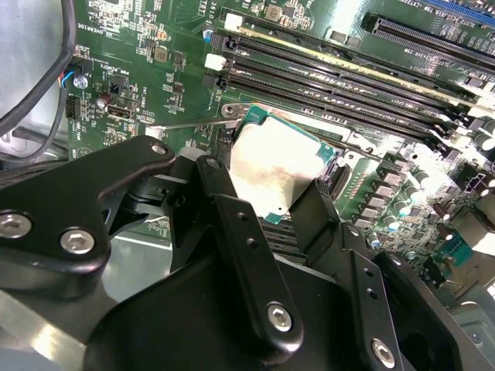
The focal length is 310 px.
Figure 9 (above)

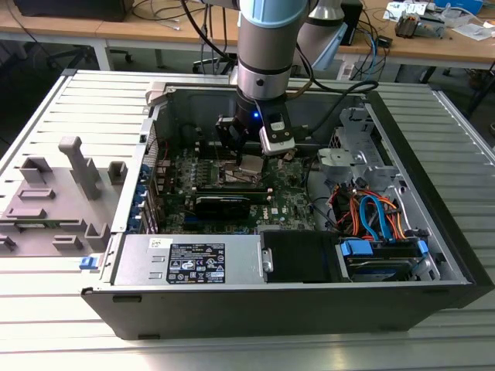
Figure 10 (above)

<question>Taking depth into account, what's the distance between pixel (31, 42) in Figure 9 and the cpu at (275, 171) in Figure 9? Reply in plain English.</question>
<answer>Around 162 mm.</answer>
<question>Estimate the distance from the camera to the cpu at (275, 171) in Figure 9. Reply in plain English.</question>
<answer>Roughly 147 mm from the viewpoint.</answer>
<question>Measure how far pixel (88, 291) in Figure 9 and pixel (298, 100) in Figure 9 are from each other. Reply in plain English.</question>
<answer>That's roughly 149 mm.</answer>
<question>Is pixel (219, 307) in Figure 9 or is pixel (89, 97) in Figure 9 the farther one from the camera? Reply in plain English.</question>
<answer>Probably pixel (89, 97) in Figure 9.</answer>
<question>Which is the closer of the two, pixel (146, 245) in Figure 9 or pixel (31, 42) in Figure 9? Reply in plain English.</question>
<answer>The closer one is pixel (31, 42) in Figure 9.</answer>
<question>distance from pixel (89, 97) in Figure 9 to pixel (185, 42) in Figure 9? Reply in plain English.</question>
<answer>I'd say 68 mm.</answer>
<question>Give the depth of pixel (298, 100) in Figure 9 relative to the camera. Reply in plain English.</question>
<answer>The depth is 178 mm.</answer>
